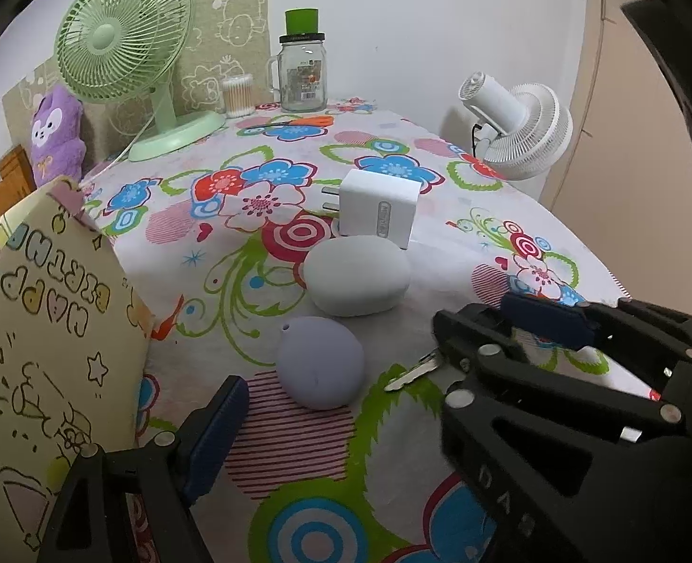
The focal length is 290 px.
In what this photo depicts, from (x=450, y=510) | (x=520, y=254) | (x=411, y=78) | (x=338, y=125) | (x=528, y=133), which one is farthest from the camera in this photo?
(x=411, y=78)

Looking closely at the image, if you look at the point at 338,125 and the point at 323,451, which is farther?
the point at 338,125

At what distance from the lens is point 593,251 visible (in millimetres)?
831

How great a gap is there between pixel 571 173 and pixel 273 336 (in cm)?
123.1

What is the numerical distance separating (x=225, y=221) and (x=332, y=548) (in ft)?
0.68

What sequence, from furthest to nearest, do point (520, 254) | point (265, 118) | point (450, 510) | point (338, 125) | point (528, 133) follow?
point (528, 133) > point (265, 118) > point (338, 125) > point (520, 254) > point (450, 510)

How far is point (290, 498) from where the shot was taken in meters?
0.09

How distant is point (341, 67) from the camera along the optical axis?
49.8 centimetres

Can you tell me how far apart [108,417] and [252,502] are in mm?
66

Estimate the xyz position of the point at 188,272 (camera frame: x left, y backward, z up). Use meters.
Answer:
(0.099, -0.165, 0.007)

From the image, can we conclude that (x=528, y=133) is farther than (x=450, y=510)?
Yes

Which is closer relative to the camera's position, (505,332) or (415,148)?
(505,332)

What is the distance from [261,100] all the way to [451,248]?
0.52 m

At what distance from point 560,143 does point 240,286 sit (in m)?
0.68

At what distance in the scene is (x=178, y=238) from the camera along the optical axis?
0.625ft

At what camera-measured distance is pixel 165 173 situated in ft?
0.92

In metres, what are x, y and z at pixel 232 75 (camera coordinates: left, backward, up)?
(0.216, -0.429, 0.403)

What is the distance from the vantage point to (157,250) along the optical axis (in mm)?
182

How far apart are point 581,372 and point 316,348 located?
0.15 metres

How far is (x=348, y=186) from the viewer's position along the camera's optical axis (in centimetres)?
16.2

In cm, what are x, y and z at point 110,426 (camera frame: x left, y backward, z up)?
(9.3, -7.5, -5.4)

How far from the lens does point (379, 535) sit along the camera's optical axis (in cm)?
7.6

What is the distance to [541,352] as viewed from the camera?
12.9 cm
